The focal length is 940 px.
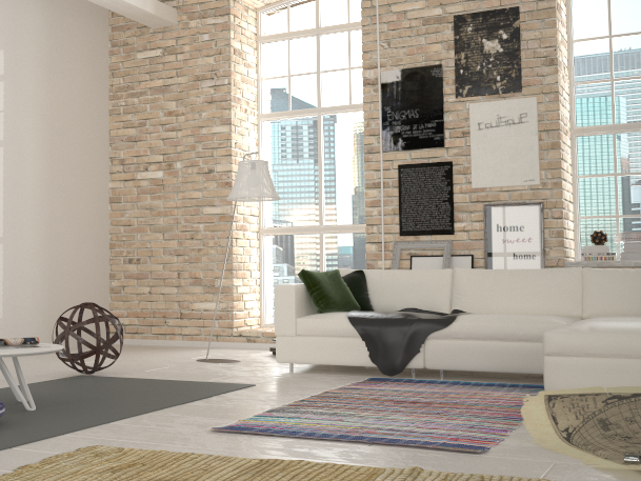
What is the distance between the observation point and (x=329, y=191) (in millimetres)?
10134

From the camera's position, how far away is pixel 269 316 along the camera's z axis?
10.3m

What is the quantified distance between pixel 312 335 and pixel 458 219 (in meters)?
2.39

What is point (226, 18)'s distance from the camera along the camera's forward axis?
389 inches

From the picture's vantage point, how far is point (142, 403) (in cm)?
532

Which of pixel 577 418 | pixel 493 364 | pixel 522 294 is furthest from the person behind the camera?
pixel 522 294

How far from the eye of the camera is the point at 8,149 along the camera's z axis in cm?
875

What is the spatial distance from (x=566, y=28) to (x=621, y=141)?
1178 millimetres

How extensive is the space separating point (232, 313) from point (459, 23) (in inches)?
142

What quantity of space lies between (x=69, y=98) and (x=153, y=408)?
5.47 m

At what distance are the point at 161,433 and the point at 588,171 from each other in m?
6.01

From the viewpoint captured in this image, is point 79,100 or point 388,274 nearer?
point 388,274

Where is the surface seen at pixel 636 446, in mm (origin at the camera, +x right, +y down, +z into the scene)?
(1305, 863, 4219)

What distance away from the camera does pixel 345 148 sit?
10.1 meters

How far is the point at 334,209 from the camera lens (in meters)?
10.1

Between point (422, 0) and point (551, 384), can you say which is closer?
point (551, 384)

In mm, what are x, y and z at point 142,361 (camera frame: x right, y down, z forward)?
(-1548, 1060, 8097)

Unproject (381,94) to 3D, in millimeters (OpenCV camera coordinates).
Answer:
(575, -1412, 9203)

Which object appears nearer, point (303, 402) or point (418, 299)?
point (303, 402)

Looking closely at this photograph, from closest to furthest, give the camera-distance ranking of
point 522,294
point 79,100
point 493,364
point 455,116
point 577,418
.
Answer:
1. point 577,418
2. point 493,364
3. point 522,294
4. point 455,116
5. point 79,100

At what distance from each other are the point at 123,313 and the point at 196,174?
1.76 meters

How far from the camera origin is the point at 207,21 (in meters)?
9.95

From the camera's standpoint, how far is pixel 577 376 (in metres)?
5.43
